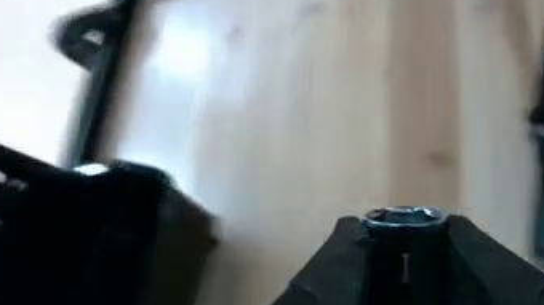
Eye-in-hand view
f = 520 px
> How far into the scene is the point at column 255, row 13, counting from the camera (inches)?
The point at column 255, row 13 sits about 16.7 inches away.
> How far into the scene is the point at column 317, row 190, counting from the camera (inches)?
The point at column 317, row 190 sits about 12.5 inches away.
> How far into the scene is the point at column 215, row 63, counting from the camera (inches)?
The point at column 215, row 63 sits about 16.9 inches away.
